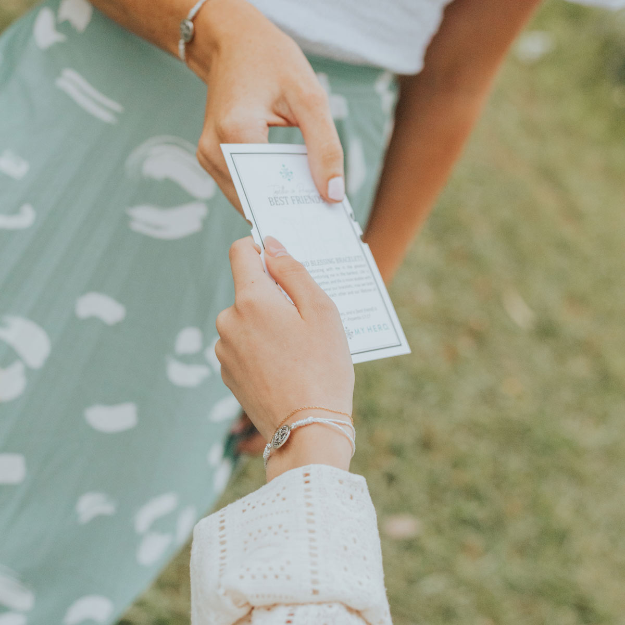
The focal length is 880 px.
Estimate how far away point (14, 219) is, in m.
0.63
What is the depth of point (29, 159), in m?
0.64
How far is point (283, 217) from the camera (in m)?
0.58
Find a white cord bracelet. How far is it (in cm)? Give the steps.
Location: (307, 421)
Edges: (265, 446), (352, 425)
Size in pixels = √((352 − 265)² + (446 − 425)²) = 89 px
Actual size ≈ 5.1 cm
Depth = focal length × actual size ÷ size in pixels = 880 × 5.1 ÷ 89 = 50.4 cm
